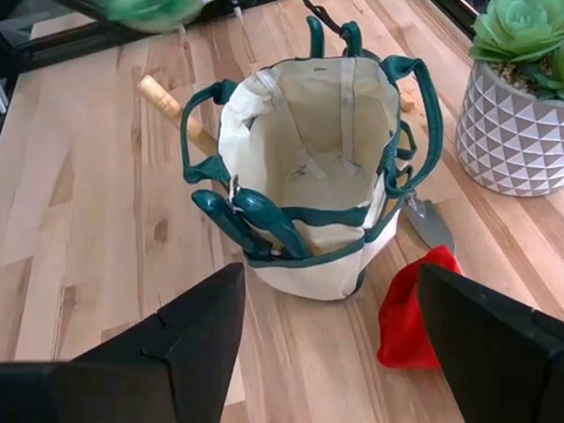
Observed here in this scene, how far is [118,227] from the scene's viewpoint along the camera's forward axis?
1.501ft

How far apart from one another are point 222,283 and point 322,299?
0.26 meters

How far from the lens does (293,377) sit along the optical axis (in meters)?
0.32

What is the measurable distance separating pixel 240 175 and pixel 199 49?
1.393 feet

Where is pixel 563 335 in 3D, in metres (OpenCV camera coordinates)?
(0.048, 0.021, 0.062)

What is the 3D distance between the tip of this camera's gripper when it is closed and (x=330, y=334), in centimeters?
24.9

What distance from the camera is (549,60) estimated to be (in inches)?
11.24

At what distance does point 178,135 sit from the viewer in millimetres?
531

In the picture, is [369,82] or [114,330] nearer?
[369,82]

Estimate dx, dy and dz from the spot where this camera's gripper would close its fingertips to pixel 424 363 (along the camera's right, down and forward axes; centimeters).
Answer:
(9.0, 9.5, 16.7)

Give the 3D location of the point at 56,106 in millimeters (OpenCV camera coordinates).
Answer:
(-360, -169, 625)

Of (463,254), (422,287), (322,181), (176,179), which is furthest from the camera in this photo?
(176,179)

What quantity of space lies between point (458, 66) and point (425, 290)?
20.06 inches

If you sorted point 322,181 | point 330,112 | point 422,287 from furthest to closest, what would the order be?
point 322,181, point 330,112, point 422,287

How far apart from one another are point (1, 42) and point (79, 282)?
0.51 metres

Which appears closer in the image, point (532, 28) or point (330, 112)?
point (532, 28)

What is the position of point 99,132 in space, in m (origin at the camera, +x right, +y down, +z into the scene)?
(-0.266, -0.116, 0.567)

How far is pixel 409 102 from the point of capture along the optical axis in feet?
1.56

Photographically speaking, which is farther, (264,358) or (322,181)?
(322,181)

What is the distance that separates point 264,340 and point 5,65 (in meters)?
0.69

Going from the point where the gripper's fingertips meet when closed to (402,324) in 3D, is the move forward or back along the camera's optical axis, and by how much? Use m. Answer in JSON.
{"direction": "forward", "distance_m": 0.173}

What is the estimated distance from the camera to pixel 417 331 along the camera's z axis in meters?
0.27

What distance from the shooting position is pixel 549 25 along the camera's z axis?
0.926 feet

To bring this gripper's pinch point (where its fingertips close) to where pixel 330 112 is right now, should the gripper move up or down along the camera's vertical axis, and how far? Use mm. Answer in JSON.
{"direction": "up", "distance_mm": 120}

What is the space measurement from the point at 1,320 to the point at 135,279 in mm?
147

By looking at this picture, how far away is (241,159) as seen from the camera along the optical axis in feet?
1.05

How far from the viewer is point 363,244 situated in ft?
0.90
